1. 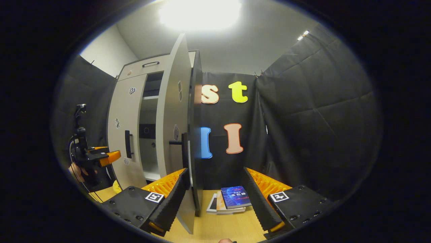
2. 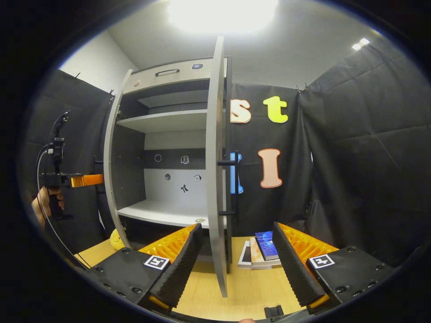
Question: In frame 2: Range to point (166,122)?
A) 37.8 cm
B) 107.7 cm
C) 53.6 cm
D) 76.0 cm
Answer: C

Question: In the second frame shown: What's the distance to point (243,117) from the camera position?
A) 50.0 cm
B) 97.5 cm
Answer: B

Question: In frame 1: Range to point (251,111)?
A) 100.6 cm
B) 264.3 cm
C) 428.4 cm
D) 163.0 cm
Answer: A

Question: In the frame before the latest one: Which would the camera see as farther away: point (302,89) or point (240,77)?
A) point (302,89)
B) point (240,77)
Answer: B

